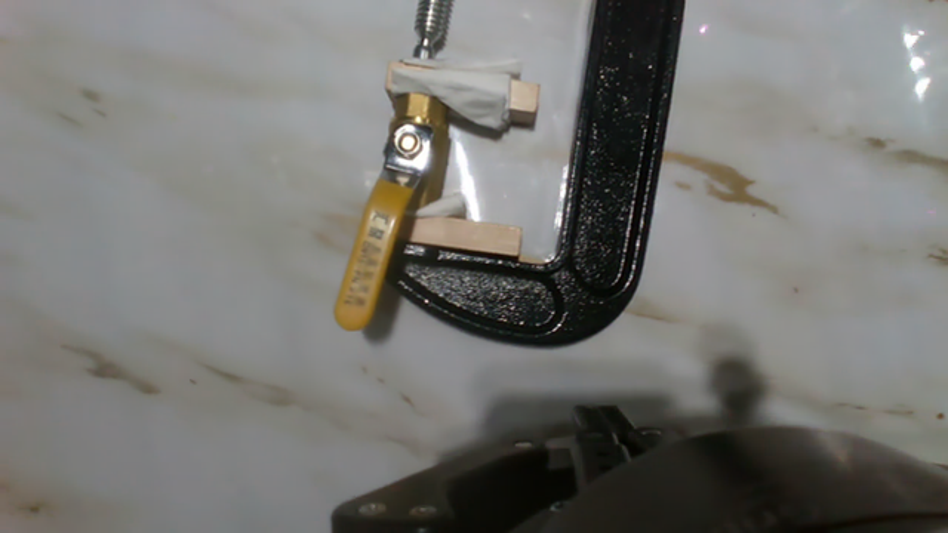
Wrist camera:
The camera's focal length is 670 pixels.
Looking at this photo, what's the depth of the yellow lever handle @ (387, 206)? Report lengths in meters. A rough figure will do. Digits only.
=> 0.29
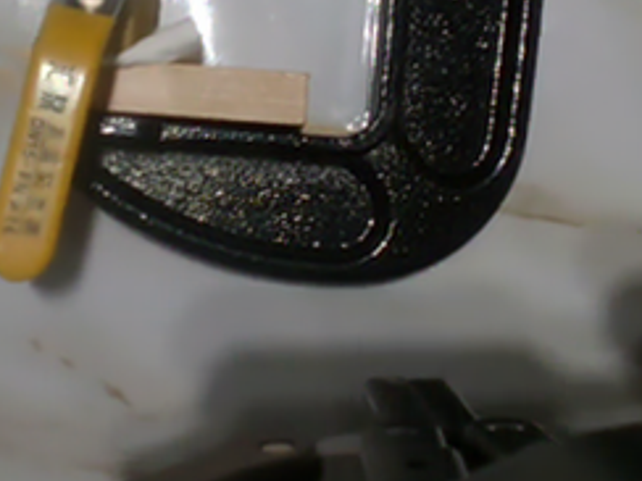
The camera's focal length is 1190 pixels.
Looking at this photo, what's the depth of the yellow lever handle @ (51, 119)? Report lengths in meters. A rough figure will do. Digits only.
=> 0.28
